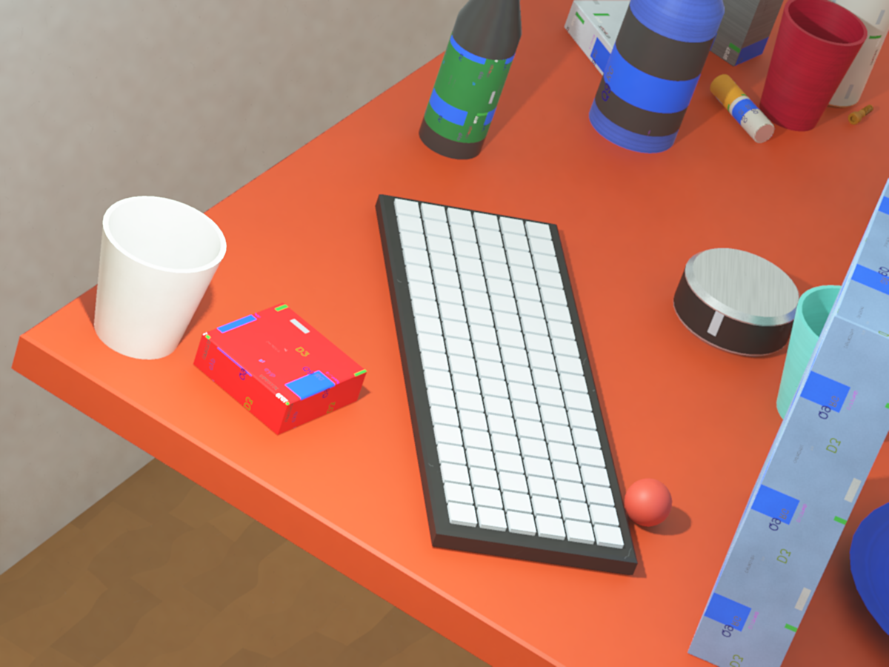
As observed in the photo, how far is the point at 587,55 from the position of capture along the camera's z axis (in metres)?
2.586

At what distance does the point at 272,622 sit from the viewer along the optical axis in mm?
3344

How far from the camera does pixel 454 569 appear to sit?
80.46 inches

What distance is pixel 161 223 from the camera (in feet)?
7.006

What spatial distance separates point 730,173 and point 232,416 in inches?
22.01

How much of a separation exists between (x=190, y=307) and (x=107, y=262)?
59 mm

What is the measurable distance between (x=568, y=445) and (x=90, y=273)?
1.032 m

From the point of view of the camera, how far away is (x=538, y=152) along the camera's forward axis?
2456mm

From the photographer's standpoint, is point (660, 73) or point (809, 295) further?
point (660, 73)

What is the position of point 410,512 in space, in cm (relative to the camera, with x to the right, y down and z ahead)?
(-2.1, 11.0, 207.6)

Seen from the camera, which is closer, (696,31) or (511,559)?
(511,559)

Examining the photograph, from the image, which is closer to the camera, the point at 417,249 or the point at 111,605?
the point at 417,249

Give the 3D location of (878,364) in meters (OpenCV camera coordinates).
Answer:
(0.244, 0.017, 1.904)

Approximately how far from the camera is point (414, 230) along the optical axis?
2.296 m

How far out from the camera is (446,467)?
2094mm

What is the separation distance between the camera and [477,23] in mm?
2358

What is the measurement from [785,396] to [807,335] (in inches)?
2.32
